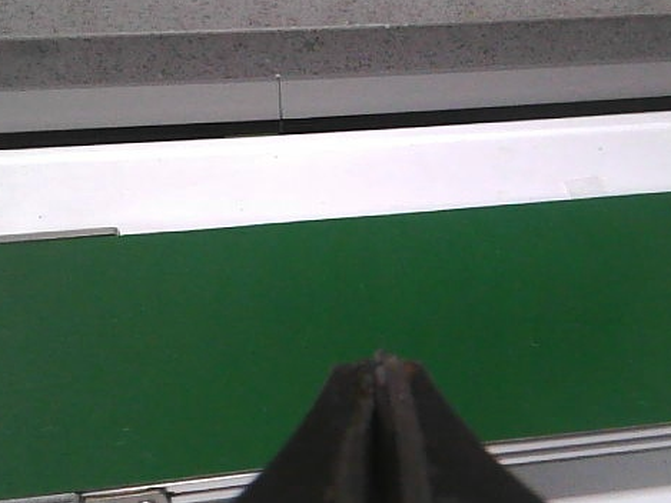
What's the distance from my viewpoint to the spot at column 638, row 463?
373 millimeters

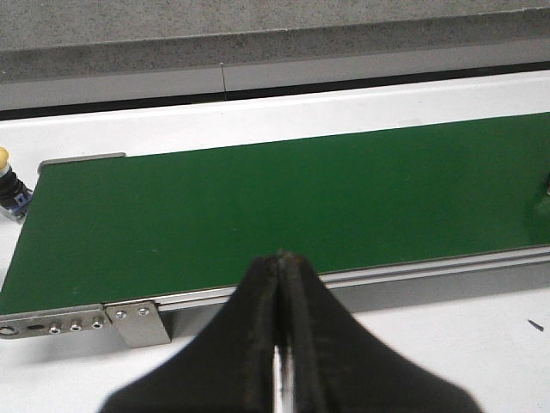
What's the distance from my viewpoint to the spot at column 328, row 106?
549 millimeters

